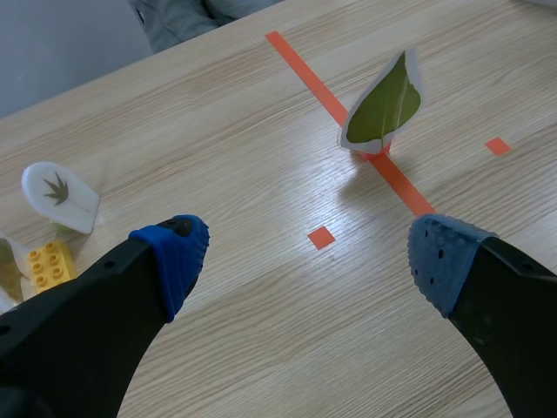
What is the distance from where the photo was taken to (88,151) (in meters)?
0.44

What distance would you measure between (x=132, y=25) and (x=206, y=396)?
856 millimetres

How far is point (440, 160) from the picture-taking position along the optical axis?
36.6 cm

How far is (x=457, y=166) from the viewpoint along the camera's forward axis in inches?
14.15

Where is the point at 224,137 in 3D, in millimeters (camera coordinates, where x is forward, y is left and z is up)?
(421, 70, 97)

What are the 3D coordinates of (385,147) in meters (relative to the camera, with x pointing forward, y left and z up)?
(0.366, -0.112, 0.073)

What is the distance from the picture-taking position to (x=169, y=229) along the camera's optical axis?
0.344 feet

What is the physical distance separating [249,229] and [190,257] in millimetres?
244

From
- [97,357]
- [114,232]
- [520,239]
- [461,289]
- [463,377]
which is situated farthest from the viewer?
[114,232]

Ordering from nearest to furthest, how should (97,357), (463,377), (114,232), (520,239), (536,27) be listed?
(97,357) → (463,377) → (520,239) → (114,232) → (536,27)

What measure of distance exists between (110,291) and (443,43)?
1.699 ft

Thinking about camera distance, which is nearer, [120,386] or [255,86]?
[120,386]

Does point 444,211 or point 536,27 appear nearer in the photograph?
point 444,211

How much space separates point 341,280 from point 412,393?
0.346 ft

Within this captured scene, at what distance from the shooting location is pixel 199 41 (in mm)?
521

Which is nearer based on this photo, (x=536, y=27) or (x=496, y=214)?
(x=496, y=214)

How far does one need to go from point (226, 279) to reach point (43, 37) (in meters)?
0.71

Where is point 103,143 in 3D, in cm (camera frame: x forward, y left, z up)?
(44.4, 23.3, 9.5)

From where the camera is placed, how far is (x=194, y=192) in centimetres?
38.7

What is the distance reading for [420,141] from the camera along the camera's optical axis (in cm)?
38.1

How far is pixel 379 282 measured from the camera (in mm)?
312

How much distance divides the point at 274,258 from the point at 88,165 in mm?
275

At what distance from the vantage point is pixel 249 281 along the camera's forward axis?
0.33 metres
